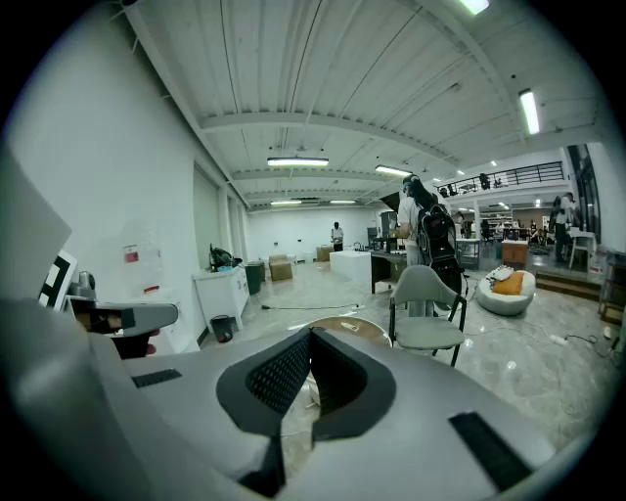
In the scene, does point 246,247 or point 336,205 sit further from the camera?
point 336,205

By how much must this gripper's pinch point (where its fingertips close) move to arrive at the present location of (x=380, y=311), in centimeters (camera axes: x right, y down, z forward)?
(91.6, 70.9, 176.1)

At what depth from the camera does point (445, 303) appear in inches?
33.69

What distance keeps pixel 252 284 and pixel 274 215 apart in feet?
9.119

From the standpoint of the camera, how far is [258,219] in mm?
4843

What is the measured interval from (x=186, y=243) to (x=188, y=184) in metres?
0.773

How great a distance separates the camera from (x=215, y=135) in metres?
1.701

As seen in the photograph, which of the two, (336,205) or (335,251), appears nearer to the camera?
(335,251)

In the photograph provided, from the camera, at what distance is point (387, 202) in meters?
4.845

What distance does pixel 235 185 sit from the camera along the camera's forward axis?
11.198ft

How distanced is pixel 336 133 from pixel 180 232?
9.162 ft

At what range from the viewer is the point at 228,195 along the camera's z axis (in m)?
3.521

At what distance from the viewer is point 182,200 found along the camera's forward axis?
1.335 meters

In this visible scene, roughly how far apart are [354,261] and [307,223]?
2463 millimetres

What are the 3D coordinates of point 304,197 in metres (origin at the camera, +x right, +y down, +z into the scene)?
(-0.313, -2.009, 4.808)

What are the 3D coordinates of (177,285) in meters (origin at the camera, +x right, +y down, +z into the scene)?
(-1.384, 0.293, 1.171)

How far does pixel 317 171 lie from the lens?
357.2cm

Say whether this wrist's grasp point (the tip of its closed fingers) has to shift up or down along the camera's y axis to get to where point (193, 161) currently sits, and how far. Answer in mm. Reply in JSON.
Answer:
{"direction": "up", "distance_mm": 1359}

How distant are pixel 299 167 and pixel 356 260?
2.687m

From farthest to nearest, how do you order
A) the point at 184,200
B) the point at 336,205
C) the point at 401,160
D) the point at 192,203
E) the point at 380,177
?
1. the point at 336,205
2. the point at 380,177
3. the point at 401,160
4. the point at 192,203
5. the point at 184,200

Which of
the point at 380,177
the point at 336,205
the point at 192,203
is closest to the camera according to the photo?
the point at 192,203

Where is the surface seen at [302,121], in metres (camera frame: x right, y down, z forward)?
(-0.153, -1.845, 1.611)

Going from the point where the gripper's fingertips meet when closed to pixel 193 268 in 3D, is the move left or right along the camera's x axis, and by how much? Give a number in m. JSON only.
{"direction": "left", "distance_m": 1.480}

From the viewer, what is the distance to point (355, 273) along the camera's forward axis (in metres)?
3.279

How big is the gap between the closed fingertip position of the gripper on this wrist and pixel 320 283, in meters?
3.391

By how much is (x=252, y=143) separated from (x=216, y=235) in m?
1.993

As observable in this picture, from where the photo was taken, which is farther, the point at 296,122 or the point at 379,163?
the point at 379,163
